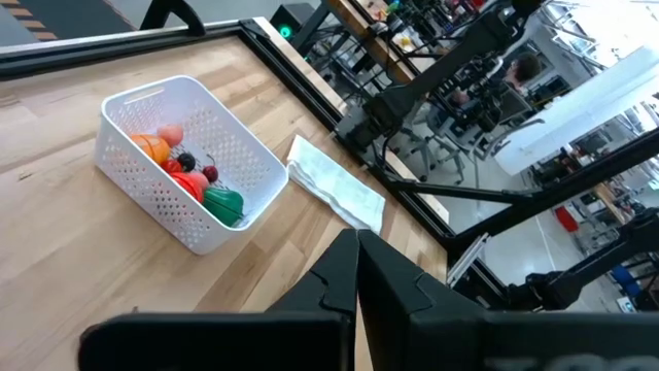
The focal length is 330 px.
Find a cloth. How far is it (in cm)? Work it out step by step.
Location: (316, 173)
Endpoints: (289, 153), (381, 222)
Span in the image = √((381 − 289)² + (222 − 153)²) = 115 px
True span ≈ 23.2 cm
Distance = focal length × true span ÷ span in the image = 330 × 23.2 ÷ 115 = 66.6 cm
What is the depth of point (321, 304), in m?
0.06
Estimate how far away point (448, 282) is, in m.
0.76
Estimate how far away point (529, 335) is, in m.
0.04
